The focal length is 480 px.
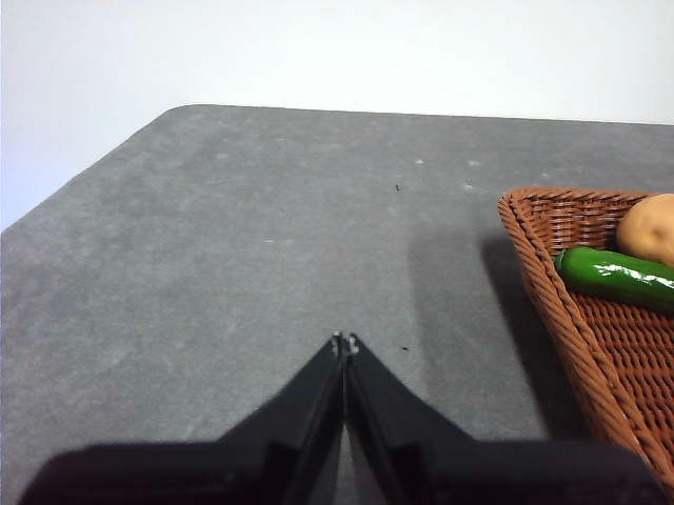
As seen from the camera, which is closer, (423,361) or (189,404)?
(189,404)

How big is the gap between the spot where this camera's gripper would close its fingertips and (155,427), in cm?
17.2

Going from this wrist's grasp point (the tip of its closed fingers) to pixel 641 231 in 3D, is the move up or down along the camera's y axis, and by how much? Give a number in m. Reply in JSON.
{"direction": "up", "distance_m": 0.044}

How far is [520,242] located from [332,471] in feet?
0.75

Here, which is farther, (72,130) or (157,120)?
(72,130)

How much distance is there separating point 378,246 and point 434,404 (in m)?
0.17

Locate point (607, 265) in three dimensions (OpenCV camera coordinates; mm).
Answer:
(177, 8, 324)

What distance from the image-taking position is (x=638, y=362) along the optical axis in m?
0.28

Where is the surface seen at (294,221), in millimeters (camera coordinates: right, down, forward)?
(-47, -29, 439)

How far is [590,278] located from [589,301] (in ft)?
0.06

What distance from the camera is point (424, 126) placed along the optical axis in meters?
0.69

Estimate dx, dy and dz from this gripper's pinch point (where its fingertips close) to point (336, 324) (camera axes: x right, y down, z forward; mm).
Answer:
(-7, 19, 198)

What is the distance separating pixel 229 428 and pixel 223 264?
0.16m

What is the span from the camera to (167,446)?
0.186ft

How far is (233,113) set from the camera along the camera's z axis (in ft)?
2.37

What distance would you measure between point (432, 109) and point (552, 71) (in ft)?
0.58

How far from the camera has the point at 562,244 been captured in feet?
1.21

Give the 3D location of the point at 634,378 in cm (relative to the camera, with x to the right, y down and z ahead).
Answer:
(16.5, 7.2, 27.4)

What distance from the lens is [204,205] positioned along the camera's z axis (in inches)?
18.15

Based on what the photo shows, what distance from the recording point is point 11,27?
690 millimetres

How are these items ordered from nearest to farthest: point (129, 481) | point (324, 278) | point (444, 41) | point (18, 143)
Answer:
point (129, 481), point (324, 278), point (444, 41), point (18, 143)

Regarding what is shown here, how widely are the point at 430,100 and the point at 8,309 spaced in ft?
1.97

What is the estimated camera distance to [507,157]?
0.59 m

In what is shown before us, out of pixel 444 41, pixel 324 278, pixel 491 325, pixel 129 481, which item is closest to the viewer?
pixel 129 481

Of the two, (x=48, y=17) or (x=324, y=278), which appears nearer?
(x=324, y=278)

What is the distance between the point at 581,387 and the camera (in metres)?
0.21

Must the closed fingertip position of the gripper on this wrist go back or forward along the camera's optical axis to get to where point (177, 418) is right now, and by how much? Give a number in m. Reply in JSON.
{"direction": "forward", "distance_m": 0.131}
